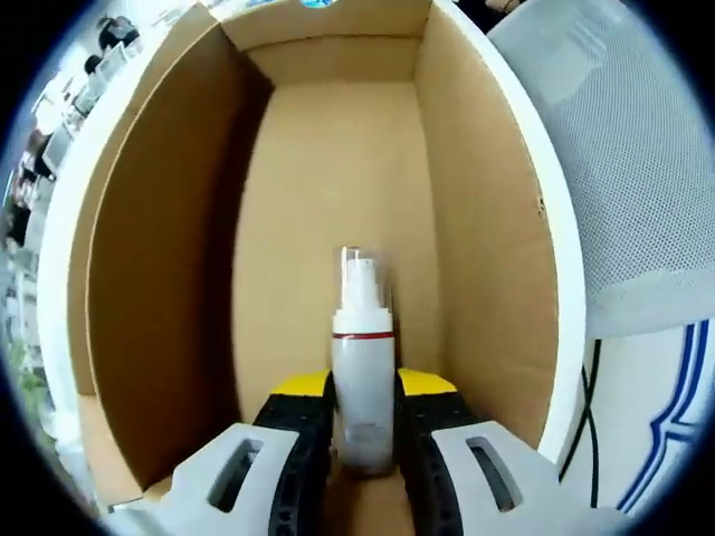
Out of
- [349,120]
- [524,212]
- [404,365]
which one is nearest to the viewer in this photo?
[524,212]

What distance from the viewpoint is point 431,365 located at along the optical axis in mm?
124

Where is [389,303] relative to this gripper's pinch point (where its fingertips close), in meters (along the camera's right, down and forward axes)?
(0.015, -0.030, 0.004)

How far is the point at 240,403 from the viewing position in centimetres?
11.7

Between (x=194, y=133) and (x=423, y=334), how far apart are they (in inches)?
7.15

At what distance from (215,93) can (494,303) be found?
7.86 inches

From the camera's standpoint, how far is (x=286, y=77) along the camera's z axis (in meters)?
0.147

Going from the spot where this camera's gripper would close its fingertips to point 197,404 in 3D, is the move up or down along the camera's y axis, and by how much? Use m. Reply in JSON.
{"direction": "down", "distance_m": 0.031}

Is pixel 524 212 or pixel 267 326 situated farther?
pixel 267 326

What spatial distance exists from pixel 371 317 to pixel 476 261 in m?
0.051

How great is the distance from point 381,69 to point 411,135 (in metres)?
0.073

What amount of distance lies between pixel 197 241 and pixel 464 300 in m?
0.149

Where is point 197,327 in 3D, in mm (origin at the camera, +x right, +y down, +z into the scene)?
(-101, 37, 112)

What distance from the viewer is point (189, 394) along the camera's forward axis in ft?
0.298

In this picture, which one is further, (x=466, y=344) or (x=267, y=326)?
(x=267, y=326)

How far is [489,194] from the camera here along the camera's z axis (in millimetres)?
75

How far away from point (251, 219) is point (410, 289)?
4.18 inches

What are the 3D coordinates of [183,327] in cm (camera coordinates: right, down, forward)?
(-10.1, 3.4, 9.9)

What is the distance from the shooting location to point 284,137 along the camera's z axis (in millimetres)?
145

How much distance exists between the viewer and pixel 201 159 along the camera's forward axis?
109 millimetres

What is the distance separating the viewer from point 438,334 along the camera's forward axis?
126 mm

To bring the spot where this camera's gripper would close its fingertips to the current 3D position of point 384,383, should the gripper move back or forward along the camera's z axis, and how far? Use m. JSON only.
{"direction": "back", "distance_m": 0.028}

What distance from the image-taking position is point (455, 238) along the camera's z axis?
110 mm

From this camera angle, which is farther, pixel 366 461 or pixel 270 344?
pixel 270 344

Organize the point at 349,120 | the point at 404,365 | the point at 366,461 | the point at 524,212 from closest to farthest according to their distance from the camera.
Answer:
the point at 524,212 < the point at 366,461 < the point at 404,365 < the point at 349,120

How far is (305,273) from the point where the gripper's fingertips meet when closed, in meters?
0.057

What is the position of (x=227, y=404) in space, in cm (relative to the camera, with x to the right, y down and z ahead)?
(-8.9, 8.9, 11.4)
